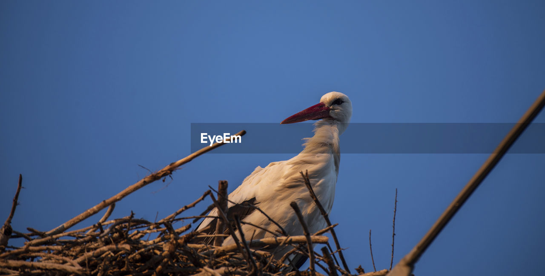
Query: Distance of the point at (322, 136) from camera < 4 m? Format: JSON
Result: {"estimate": true}
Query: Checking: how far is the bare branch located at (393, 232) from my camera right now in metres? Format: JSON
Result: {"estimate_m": 1.84}
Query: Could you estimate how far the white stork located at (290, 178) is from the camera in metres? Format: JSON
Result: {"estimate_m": 2.18}
